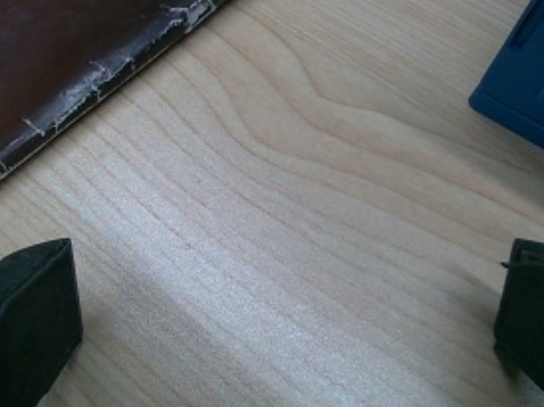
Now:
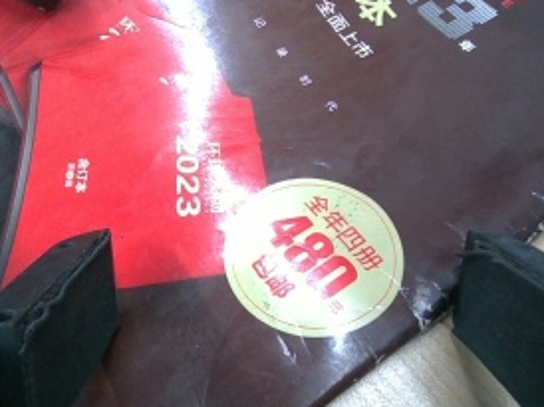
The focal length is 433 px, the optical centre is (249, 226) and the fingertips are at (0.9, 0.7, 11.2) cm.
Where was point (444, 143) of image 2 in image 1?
[28, 36]
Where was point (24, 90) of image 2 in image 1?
out of view
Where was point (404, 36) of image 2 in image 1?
out of view
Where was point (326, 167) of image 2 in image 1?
out of view
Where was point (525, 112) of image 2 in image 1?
[107, 0]
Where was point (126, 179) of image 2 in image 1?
out of view
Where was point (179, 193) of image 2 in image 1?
out of view
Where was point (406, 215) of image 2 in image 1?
out of view
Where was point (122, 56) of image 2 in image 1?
out of view
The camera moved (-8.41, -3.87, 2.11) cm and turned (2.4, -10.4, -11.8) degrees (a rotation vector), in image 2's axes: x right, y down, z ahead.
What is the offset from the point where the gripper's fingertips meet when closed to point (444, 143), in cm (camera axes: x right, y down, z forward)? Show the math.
Same point in image 1: (28, 36)
Lens distortion: small
Corrected for the turn = (28, 36) rotated by (-2.4, 10.4, 11.8) degrees = (159, 38)
Disparity in x = 159 − 444 = -285 px
Pixels from centre = 159 − 249 = -90 px
Depth = (focal length × move right − pixels from centre × move ahead) / disparity = (433 × (-8.41) − (-90) × 2.11) / (-285) = (-3641.53 − (-189.9)) / (-285) = -3451.63 / (-285) = 12.1 cm
Right of the camera = (x − centre x) × depth / focal length = (444 − 249) × 12.1 / 433 = 5.4 cm
Down from the camera = (y − centre y) × depth / focal length = (143 − 226) × 12.1 / 433 = -2.3 cm
Offset = (right, down, depth) − fingertips = (5.4, -2.3, 12.1) − (0.9, 0.7, 11.2) = (4.5, -3.0, 0.9) cm
Between the fingers? no
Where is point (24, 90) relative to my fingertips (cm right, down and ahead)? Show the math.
Same point in image 1: out of view, so can't triangulate
Depth ≈ 12.6 cm
Right of the camera = (x − centre x) × depth / focal length = (24 − 249) × 12.6 / 433 = -6.5 cm
Down from the camera = (y − centre y) × depth / focal length = (90 − 226) × 12.6 / 433 = -4.0 cm
Offset = (right, down, depth) − fingertips = (-6.5, -4.0, 12.6) − (0.9, 0.7, 11.2) = (-7.4, -4.7, 1.4) cm
Between the fingers? no
